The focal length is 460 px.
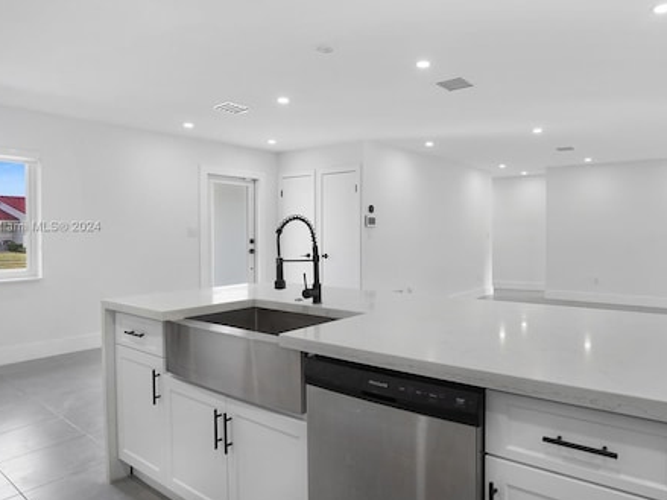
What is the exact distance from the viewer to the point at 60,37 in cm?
300

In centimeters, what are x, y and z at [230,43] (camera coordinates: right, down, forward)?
(-65, -133, 301)

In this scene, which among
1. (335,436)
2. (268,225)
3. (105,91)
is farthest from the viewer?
(268,225)

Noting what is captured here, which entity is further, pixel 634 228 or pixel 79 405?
pixel 634 228

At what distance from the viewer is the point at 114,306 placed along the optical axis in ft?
8.13

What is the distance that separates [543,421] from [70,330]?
5.33 meters

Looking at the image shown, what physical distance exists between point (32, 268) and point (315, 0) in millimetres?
4227

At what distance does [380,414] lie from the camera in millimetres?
1356

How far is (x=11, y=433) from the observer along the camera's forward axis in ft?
10.5

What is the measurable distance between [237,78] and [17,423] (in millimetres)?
2809

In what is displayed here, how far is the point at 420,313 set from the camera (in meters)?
1.92

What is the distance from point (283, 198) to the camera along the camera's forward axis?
723 centimetres

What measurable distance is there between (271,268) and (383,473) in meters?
5.95

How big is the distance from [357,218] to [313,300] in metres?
4.13

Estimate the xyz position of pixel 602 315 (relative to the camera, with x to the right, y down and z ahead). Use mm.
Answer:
(1097, 268, 1777)

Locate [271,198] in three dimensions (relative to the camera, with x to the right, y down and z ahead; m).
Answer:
(-0.92, -0.80, 7.23)

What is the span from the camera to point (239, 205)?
278 inches

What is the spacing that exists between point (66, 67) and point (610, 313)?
387cm

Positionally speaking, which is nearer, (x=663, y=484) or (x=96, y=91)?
(x=663, y=484)

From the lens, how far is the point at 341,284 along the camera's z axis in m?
6.57

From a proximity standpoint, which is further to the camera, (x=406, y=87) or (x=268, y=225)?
(x=268, y=225)

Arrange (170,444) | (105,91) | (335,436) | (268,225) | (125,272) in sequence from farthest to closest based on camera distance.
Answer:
(268,225) → (125,272) → (105,91) → (170,444) → (335,436)

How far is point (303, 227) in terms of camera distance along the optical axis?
6975mm
